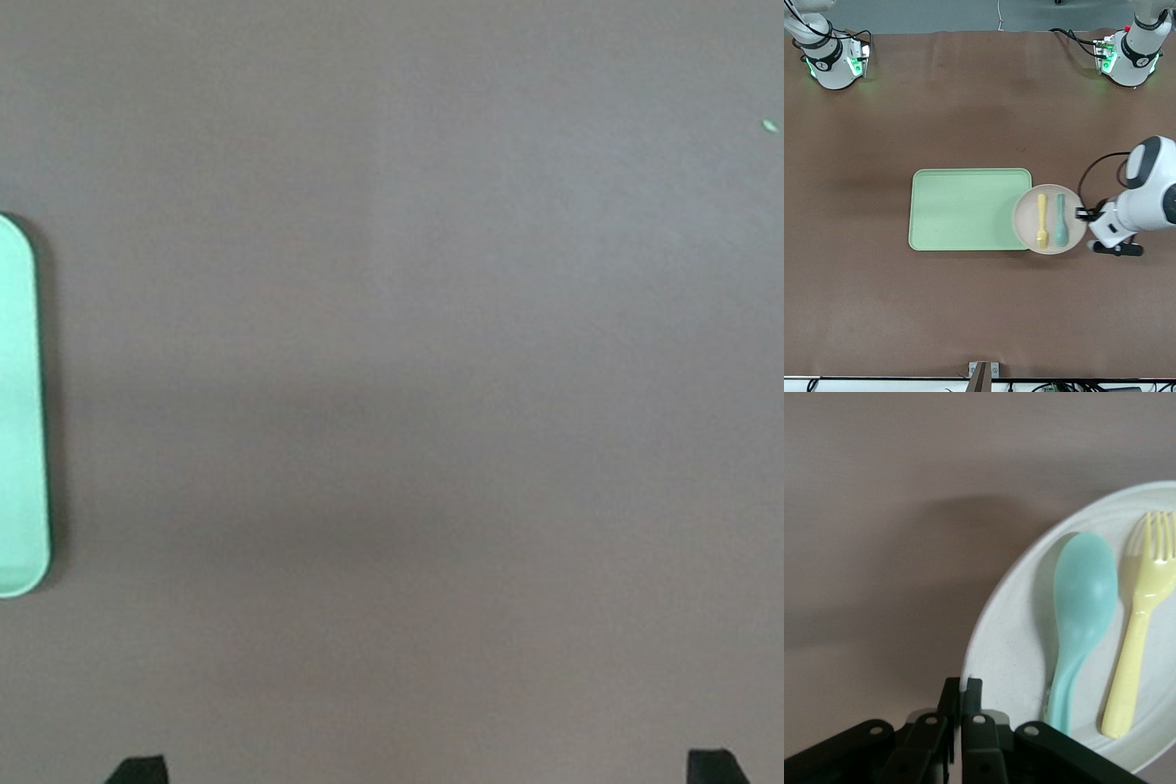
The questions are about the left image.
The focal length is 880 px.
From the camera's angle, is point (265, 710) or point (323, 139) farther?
point (265, 710)

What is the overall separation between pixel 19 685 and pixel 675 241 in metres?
0.57

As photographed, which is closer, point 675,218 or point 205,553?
point 675,218

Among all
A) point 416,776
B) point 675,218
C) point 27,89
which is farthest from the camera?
point 416,776

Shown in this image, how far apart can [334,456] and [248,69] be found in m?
0.26

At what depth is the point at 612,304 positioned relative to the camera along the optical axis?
1.890 ft

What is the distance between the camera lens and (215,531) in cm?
62.9

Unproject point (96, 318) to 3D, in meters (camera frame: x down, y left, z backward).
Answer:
(-0.048, 0.196, -0.616)

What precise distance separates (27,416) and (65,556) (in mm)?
103

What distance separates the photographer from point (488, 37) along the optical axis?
1.846 feet

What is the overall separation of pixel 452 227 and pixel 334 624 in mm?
290

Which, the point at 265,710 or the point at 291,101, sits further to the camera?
the point at 265,710

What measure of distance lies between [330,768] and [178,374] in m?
0.31

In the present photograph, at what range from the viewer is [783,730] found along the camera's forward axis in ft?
1.98

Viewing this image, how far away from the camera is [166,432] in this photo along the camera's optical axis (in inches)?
24.51

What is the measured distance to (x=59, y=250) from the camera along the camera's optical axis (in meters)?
0.61

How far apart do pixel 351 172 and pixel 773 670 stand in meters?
0.46

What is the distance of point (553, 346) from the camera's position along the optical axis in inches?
23.01

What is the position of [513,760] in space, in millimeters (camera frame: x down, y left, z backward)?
(274, -90, -630)

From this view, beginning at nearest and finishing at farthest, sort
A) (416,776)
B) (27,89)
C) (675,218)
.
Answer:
(675,218) < (27,89) < (416,776)

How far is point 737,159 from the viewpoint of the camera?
0.55m

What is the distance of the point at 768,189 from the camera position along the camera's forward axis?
0.55 metres

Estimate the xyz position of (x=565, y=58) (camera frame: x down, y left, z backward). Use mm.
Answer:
(-211, -111, -559)
